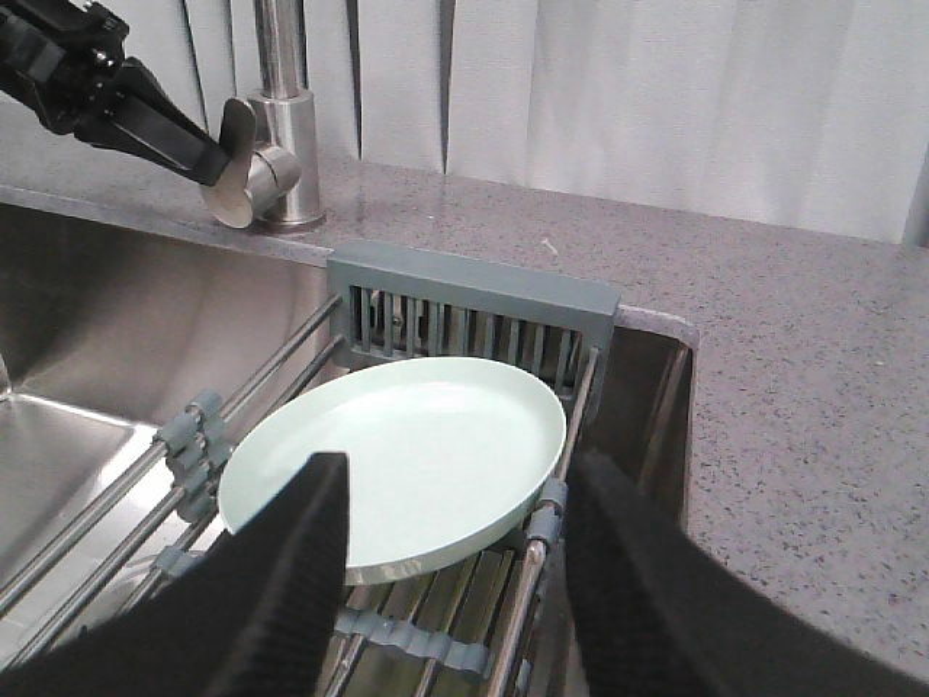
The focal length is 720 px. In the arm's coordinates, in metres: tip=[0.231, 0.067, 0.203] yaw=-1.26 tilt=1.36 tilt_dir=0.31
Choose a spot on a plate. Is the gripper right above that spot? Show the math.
Plate: at (453, 442)
Spot straight below the gripper: below the image
Error right in the image ≈ 0.007 m
Error up in the image ≈ 0.215 m
Image right, in the arm's axes = (cos(yaw), sin(yaw)) = (cos(-1.26), sin(-1.26)) = (0.306, -0.952)
Image up, in the arm's axes = (-sin(yaw), cos(yaw)) = (0.952, 0.306)
Move = error right · image right + error up · image up = 0.007 · (0.306, -0.952) + 0.215 · (0.952, 0.306) = (0.207, 0.059) m
Goal = tip + move = (0.231, 0.067) + (0.207, 0.059) = (0.438, 0.126) m
Length of the move = √(0.207² + 0.059²) = 0.215 m
Lined up (within 0.02 m)? 0.215 ≥ 0.02, so no
